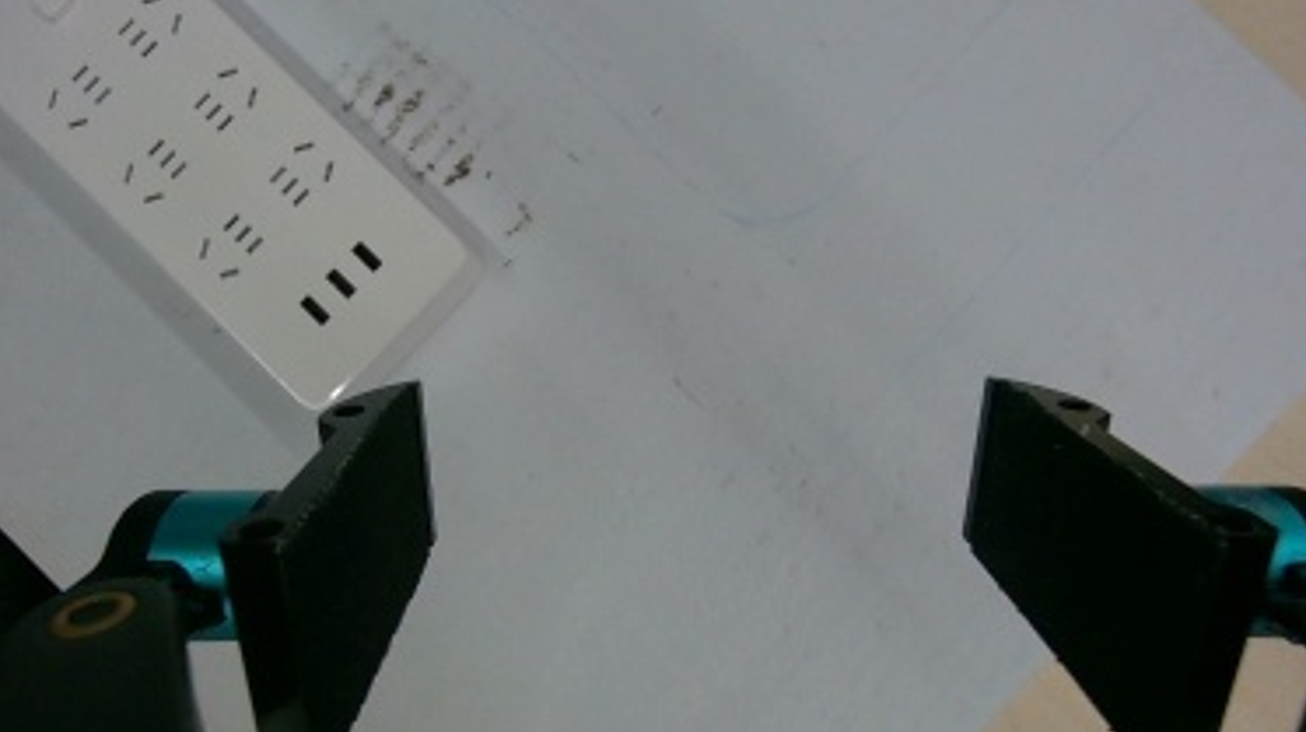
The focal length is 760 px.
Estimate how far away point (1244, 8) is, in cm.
30.8
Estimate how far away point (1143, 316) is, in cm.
30.2
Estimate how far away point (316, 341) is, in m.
0.283
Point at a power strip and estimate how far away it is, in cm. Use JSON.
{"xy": [141, 89], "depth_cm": 28.8}
